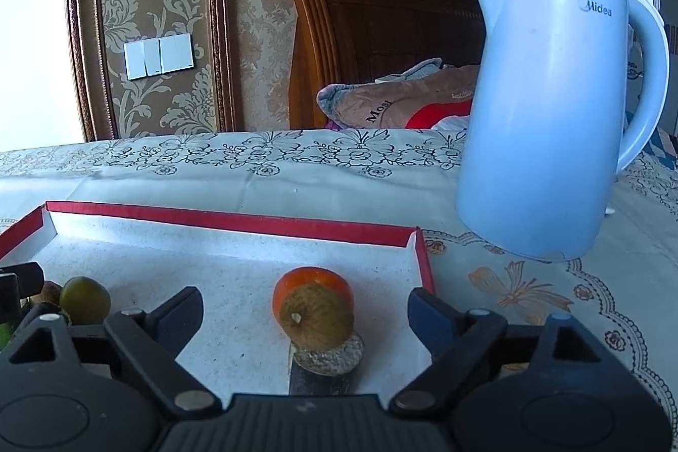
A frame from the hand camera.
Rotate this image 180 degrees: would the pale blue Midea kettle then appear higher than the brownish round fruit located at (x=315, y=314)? no
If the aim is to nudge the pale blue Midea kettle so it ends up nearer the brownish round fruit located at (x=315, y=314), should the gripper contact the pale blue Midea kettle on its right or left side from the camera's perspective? right
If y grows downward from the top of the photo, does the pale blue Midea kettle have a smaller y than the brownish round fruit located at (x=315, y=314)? yes
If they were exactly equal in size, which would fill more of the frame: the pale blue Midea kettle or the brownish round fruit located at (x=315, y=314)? the brownish round fruit
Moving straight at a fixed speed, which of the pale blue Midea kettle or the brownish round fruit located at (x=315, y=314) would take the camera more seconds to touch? the pale blue Midea kettle
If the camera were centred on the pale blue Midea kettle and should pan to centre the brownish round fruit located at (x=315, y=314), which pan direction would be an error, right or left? right
